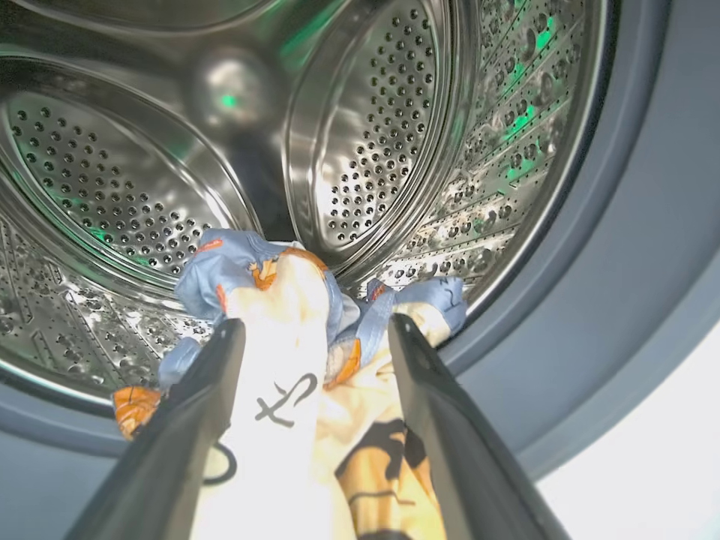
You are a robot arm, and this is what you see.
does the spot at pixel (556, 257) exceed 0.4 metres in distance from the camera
nope
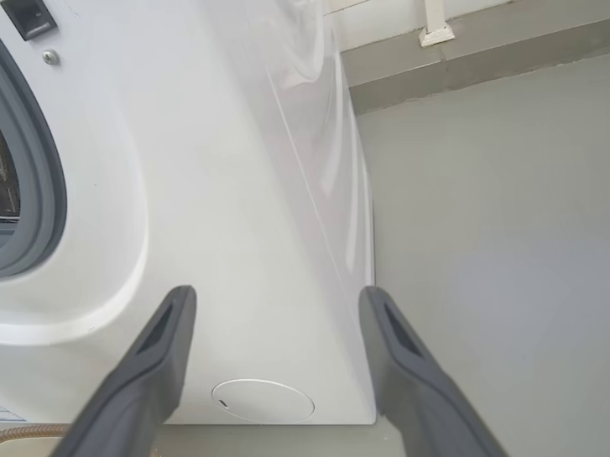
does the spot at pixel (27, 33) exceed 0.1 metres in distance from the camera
yep
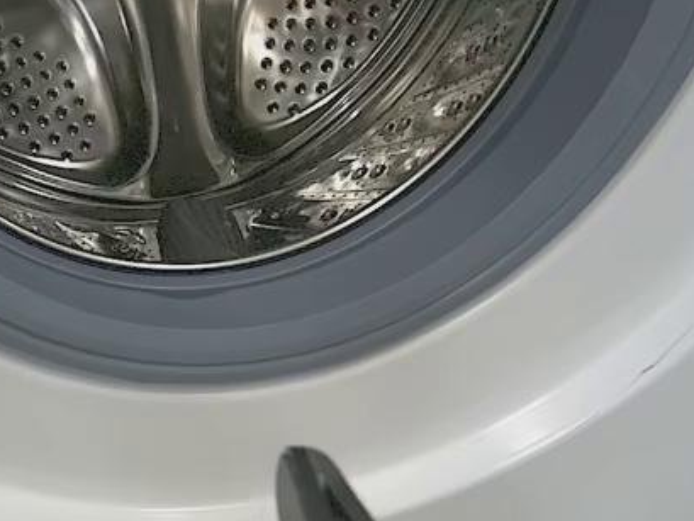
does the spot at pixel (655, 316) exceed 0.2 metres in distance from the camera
yep
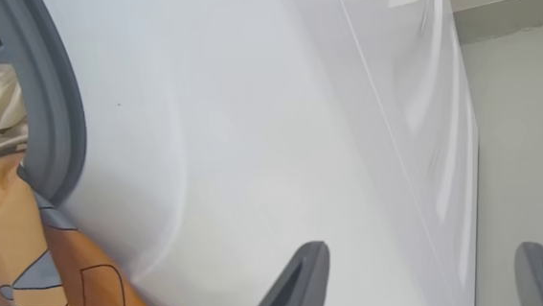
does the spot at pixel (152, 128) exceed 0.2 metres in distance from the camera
yep
